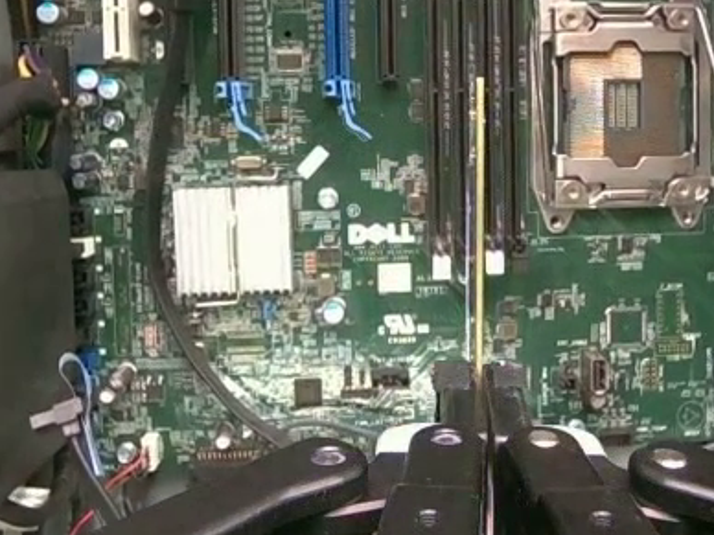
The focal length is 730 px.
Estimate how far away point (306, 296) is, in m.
0.291
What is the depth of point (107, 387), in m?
0.279
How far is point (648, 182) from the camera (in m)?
0.296
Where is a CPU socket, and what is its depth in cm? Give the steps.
Pixel: (621, 94)
Opposite edges: (623, 2), (623, 206)
Apparent span = 206 − 2 = 204 px
Actual span ≈ 8.3 cm
Depth = focal length × actual span ÷ apparent span = 730 × 8.3 ÷ 204 = 29.7 cm
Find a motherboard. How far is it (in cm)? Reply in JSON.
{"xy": [470, 140], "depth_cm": 28.8}
